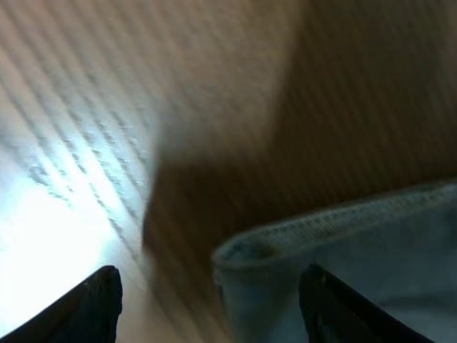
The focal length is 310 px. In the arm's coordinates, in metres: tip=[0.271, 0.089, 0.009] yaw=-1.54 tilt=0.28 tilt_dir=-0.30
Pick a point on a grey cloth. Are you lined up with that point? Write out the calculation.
Grey cloth: at (415, 246)
Going straight down, the gripper lands at: (204, 250)
Offset right in the image ≈ 0.085 m
Offset up in the image ≈ -0.001 m
Image right, in the arm's axes = (cos(yaw), sin(yaw)) = (cos(-1.54), sin(-1.54)) = (0.031, -1.000)
Image up, in the arm's axes = (-sin(yaw), cos(yaw)) = (1.000, 0.031)
Move = offset right × image right + offset up × image up = 0.085 × (0.031, -1.000) + (-0.001) × (1.000, 0.031) = (0.002, -0.085) m
New position = tip + move = (0.271, 0.089) + (0.002, -0.085) = (0.273, 0.004) m
Distance to move = √(0.002² + (-0.085)²) = 0.085 m
Lined up (within 0.02 m)? 0.085 ≥ 0.02, so no
